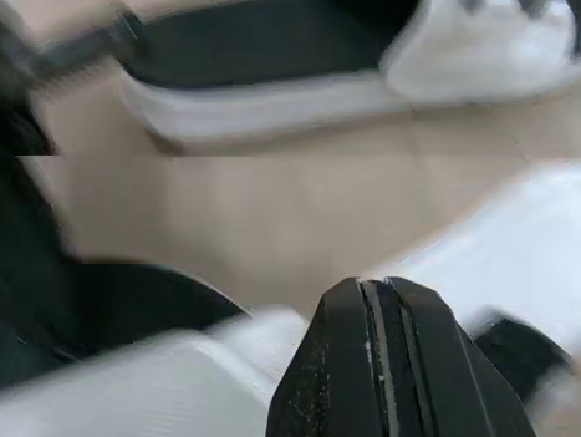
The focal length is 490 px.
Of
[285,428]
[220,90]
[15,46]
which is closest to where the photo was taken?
[285,428]

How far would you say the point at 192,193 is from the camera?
20.5 cm

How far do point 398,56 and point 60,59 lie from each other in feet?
0.412

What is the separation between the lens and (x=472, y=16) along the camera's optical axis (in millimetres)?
193

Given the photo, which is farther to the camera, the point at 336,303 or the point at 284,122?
the point at 284,122

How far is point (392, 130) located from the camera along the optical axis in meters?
0.226

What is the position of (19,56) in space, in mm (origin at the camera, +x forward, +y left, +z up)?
(141, 73, 44)

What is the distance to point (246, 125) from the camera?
0.685 ft

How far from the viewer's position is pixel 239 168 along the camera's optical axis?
0.702 feet

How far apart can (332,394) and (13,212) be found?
129mm

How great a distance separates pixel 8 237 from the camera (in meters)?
0.149

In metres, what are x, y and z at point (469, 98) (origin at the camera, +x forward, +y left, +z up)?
(0.227, -0.085, 0.057)

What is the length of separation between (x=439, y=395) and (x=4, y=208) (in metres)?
0.140

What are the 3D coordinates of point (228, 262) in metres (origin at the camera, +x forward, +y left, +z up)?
(0.185, 0.023, -0.017)

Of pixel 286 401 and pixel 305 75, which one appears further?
pixel 305 75

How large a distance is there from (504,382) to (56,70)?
13.9 centimetres

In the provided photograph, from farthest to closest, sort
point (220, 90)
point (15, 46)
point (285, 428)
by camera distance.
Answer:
point (220, 90) → point (15, 46) → point (285, 428)

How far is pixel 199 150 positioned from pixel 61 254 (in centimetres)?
7.9

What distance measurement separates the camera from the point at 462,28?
0.196 metres

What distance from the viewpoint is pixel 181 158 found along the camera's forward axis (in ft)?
0.706

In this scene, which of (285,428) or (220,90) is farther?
(220,90)

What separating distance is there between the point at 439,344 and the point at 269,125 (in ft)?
0.531

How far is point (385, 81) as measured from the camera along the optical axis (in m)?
0.210
